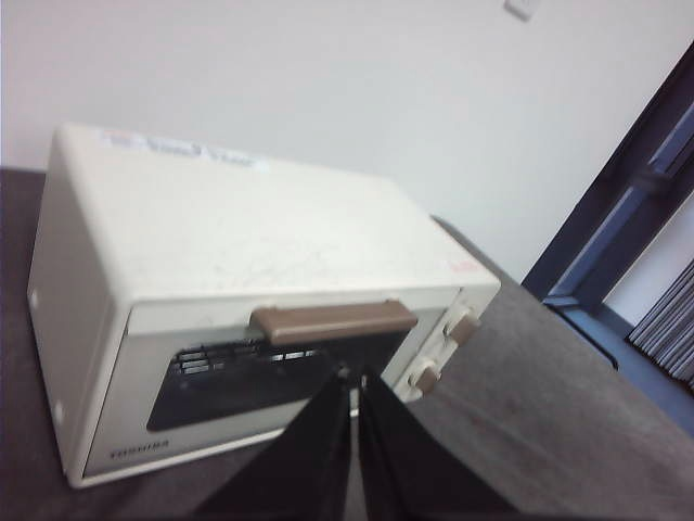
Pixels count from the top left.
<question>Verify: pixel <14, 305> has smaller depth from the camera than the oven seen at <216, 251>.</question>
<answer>nope</answer>
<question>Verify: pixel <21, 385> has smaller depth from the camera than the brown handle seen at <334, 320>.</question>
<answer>nope</answer>
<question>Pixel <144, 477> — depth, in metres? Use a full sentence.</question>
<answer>Pixel <144, 477> sits 0.396m from the camera.</answer>
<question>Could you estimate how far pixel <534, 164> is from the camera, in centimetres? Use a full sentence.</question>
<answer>The z-distance from the camera to pixel <534, 164> is 135.2cm.</answer>
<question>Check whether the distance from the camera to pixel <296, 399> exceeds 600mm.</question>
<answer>nope</answer>
